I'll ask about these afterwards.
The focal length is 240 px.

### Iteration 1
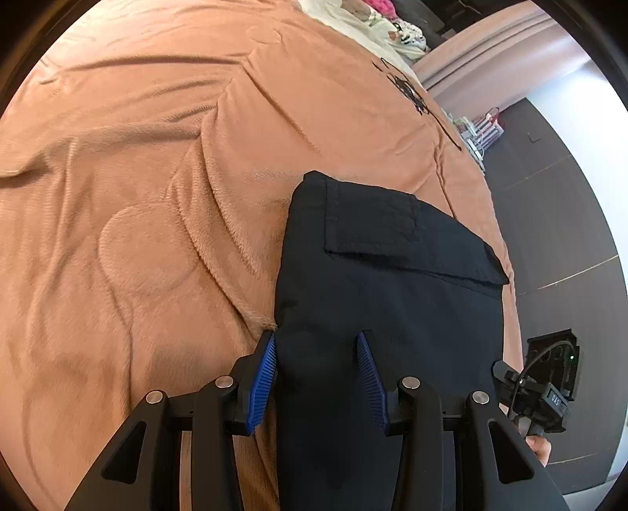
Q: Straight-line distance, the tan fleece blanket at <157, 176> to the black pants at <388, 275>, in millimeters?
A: 140 mm.

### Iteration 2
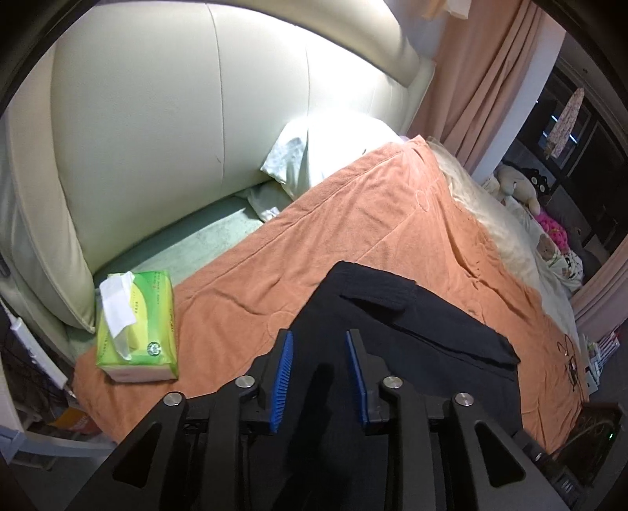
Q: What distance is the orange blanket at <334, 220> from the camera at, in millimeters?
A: 389 mm.
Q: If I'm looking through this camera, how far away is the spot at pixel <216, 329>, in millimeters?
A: 289 mm.
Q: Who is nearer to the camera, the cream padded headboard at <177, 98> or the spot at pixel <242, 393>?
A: The spot at pixel <242, 393>.

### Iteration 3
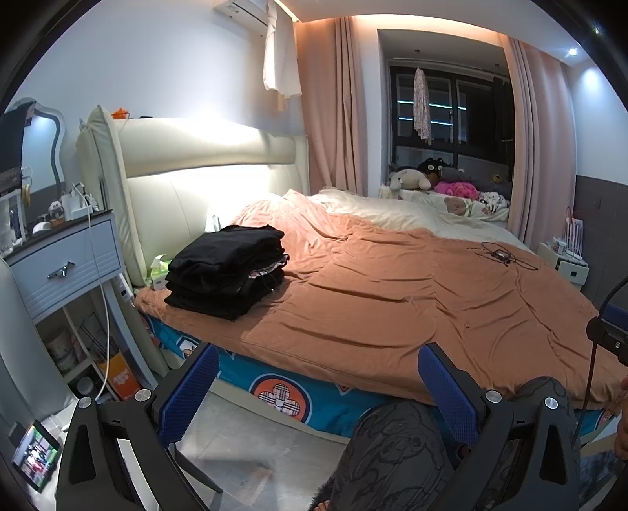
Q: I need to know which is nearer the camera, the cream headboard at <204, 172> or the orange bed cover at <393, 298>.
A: The orange bed cover.
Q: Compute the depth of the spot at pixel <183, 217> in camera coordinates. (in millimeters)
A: 852 mm.
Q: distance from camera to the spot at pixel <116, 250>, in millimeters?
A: 462 mm.
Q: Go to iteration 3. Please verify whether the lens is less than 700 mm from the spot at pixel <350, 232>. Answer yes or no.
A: No.
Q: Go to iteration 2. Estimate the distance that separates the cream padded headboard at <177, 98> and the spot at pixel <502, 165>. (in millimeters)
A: 1785 mm.
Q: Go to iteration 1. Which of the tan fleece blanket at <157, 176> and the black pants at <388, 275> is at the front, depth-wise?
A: The tan fleece blanket.
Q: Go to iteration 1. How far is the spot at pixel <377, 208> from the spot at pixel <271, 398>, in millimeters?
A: 124 mm.
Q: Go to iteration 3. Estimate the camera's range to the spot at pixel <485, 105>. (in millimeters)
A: 1496 mm.
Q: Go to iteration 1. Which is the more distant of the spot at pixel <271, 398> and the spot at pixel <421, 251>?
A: The spot at pixel <421, 251>.
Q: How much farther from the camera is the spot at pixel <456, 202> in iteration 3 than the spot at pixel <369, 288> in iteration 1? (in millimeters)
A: 1494 mm.
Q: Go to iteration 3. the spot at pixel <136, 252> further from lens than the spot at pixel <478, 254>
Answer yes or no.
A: No.
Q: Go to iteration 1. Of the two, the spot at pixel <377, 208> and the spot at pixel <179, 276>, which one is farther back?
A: The spot at pixel <377, 208>.
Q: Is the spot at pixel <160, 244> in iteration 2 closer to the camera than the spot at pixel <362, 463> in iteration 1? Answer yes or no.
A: No.
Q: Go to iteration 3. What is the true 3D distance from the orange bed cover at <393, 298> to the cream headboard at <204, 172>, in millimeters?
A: 976 mm.
